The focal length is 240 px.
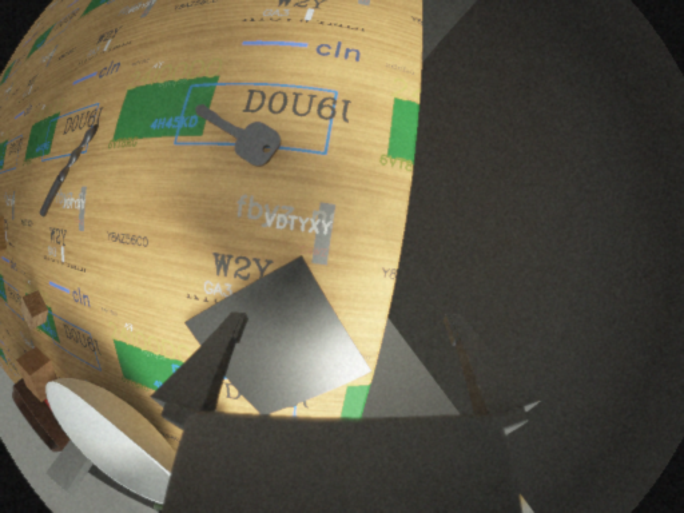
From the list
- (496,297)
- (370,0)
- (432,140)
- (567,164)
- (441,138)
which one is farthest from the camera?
(432,140)

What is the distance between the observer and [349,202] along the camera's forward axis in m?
0.11

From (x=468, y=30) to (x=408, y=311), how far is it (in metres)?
0.96

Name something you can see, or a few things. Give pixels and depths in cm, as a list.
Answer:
- key (246, 138): 9.7 cm
- tile (283, 339): 11.7 cm

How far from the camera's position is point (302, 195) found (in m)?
0.11

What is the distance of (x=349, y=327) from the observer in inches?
4.86

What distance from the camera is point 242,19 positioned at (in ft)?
0.28

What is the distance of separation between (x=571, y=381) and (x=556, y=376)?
0.03 metres

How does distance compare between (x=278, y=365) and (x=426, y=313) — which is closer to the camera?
(x=278, y=365)

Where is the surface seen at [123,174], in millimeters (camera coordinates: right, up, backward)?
(-125, 47, -92)

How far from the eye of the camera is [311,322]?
0.386ft

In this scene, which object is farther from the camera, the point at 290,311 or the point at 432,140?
the point at 432,140

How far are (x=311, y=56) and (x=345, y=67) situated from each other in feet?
0.06

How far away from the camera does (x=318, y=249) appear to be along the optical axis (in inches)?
4.49

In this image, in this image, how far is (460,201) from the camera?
54.7 cm

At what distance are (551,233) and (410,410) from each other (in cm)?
144.3

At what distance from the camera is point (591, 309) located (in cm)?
18.8

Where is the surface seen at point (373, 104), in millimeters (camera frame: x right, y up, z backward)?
(16, 77, -105)
